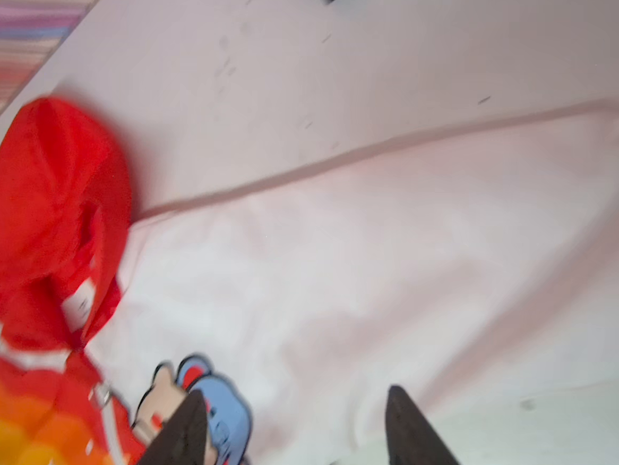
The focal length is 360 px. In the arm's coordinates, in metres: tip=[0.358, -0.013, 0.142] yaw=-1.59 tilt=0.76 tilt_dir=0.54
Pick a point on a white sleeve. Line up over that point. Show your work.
White sleeve: pixel (440, 245)
Where the gripper would land: (406, 332)
Offset right in the picture ≈ 0.021 m
Offset up in the picture ≈ 0.047 m
Picture right, in the arm's axes = (cos(yaw), sin(yaw)) = (cos(-1.59), sin(-1.59)) = (-0.019, -1.000)
Picture up, in the arm's axes = (-sin(yaw), cos(yaw)) = (1.000, -0.019)
Move = offset right · picture right + offset up · picture up = 0.021 · (-0.019, -1.000) + 0.047 · (1.000, -0.019) = (0.047, -0.022) m
Target = tip + move = (0.358, -0.013) + (0.047, -0.022) = (0.405, -0.035) m
Distance to move = √(0.047² + (-0.022)²) = 0.052 m
Lined up already (within 0.02 m)? 0.052 ≥ 0.02, so no
